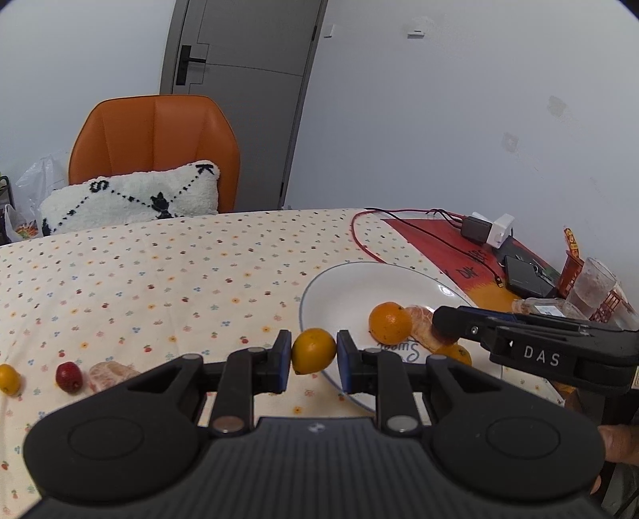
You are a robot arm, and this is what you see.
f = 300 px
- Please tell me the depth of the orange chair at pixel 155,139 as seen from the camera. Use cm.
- Roughly 68.1 centimeters from the viewpoint.
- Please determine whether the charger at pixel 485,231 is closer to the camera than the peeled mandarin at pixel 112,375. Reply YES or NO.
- NO.
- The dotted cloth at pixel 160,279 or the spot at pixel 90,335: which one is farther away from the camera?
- Farther: the dotted cloth at pixel 160,279
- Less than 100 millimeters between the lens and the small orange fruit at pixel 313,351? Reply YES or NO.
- NO.
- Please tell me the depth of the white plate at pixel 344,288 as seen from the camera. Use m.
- Its depth is about 0.311 meters.
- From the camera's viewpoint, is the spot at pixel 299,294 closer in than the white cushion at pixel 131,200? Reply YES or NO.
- YES.
